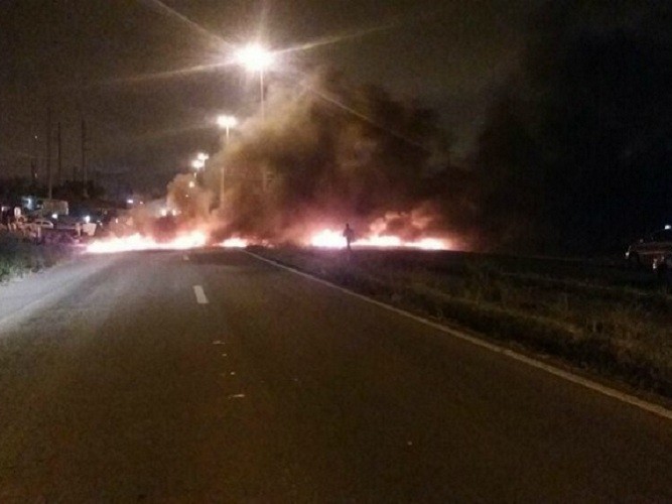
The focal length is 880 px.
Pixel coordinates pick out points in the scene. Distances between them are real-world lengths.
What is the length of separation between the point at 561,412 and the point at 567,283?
527 inches

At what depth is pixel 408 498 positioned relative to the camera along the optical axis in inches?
225

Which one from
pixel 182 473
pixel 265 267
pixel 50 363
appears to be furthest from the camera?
pixel 265 267

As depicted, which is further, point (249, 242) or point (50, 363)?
point (249, 242)

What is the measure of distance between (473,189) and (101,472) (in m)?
48.6

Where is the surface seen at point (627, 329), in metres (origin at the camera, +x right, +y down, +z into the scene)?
(4.25, 1.13, 12.88)

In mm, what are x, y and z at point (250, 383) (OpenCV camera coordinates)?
(-935, 1435, 9556)

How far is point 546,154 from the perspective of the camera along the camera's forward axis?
4713cm

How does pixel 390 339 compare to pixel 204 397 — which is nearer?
pixel 204 397

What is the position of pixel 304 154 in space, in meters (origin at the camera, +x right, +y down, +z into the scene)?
(-1.93, -6.02, 54.26)

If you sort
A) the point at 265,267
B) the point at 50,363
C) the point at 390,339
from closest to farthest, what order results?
the point at 50,363
the point at 390,339
the point at 265,267

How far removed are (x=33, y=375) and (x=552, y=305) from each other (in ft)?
32.3

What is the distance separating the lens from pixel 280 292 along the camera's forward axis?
20.2m

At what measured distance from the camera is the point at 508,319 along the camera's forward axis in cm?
1416

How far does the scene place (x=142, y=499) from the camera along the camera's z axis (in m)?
5.74

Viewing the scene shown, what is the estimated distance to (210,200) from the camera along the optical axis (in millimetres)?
65477

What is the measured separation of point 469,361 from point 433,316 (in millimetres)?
4929

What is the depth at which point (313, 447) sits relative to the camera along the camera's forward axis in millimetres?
6963

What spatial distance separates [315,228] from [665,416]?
4699 centimetres

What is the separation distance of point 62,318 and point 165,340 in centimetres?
373

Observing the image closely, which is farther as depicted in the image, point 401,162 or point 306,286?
point 401,162

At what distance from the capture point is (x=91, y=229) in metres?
63.4

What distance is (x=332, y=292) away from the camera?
20.5 meters
